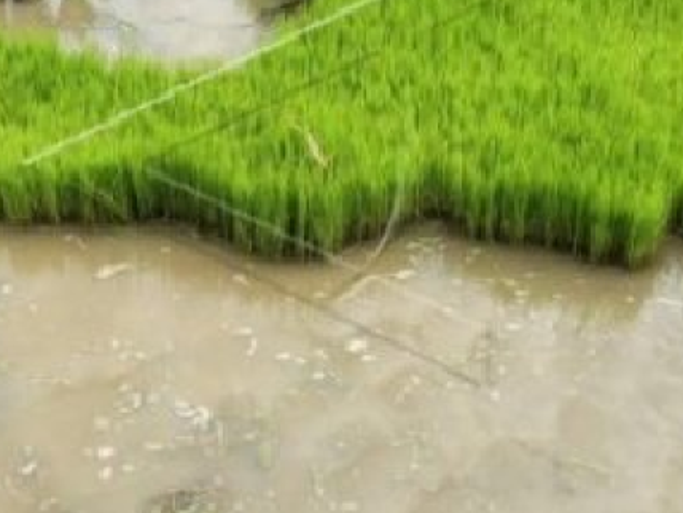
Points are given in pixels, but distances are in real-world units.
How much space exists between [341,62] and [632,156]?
1094 mm

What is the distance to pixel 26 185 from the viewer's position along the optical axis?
3825 mm

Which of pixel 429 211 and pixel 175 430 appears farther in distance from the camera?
pixel 429 211

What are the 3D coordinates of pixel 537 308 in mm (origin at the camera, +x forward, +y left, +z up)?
(3588, -548, -141)

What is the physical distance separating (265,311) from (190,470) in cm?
66

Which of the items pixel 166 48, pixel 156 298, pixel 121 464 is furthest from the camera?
pixel 166 48

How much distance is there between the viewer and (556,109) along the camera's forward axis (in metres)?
4.16

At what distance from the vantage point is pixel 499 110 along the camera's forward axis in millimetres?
4133

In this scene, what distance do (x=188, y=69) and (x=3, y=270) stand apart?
114 cm

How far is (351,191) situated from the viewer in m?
3.75

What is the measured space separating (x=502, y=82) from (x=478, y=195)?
25.2 inches

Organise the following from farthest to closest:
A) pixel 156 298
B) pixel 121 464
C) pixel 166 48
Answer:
1. pixel 166 48
2. pixel 156 298
3. pixel 121 464

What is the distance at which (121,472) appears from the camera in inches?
117

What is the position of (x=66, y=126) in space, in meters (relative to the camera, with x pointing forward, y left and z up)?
(4.03, 0.91, 0.43)

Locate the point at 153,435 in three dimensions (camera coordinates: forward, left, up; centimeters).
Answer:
(309, 47, -44)

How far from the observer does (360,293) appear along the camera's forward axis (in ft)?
11.8

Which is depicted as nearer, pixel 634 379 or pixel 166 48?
pixel 634 379

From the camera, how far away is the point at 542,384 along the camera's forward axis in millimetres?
3305

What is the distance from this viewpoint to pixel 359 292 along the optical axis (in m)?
3.62

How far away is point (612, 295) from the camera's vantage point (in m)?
3.65

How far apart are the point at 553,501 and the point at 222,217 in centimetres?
137

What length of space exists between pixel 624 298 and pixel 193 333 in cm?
123
